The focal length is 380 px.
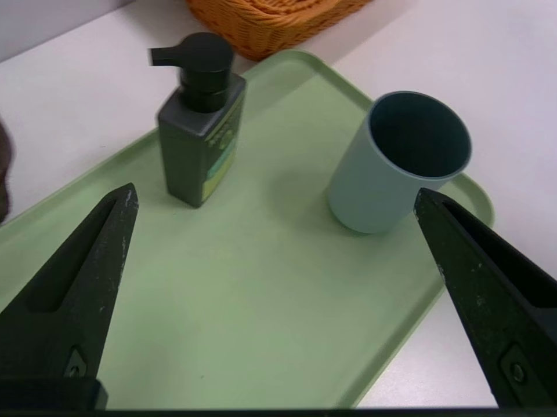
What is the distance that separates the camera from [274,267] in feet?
0.995

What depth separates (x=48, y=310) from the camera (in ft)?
0.233

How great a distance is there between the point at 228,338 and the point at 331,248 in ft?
0.371

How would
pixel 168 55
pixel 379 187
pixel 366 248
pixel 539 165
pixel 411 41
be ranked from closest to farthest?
1. pixel 168 55
2. pixel 379 187
3. pixel 366 248
4. pixel 539 165
5. pixel 411 41

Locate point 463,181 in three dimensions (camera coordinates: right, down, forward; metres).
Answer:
(0.175, -0.026, 0.370)

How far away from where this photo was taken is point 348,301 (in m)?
0.302

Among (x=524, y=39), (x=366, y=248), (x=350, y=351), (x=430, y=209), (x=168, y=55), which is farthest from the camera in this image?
(x=524, y=39)

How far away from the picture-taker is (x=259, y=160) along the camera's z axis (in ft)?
1.137

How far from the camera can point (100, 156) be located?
0.321 meters

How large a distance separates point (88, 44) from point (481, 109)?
1.420 feet

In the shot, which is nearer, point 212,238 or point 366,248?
point 212,238

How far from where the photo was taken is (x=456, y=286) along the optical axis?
0.104 meters

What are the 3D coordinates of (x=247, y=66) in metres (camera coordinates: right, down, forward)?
(-0.034, -0.151, 0.398)

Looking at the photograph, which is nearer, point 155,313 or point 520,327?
point 520,327

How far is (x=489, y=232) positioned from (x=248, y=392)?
212mm

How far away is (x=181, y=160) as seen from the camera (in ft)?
0.828

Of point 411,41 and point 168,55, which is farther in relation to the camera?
point 411,41

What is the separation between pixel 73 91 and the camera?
34.9cm

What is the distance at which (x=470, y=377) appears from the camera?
29.4cm

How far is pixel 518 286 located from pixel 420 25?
48.5 cm

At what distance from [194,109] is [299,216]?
0.141 meters

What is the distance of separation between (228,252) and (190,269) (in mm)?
34

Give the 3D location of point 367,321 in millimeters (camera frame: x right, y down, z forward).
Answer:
(69, 88, 297)
